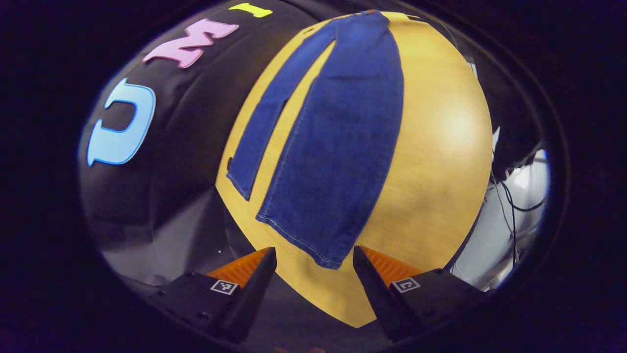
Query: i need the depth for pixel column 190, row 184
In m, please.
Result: 0.558
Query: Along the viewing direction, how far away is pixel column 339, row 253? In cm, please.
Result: 19.4
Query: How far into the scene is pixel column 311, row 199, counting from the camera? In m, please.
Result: 0.244
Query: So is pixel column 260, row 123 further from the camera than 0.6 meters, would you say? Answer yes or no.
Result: No.
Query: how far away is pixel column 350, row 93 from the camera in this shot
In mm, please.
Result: 216
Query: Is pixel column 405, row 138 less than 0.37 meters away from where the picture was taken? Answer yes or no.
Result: Yes.
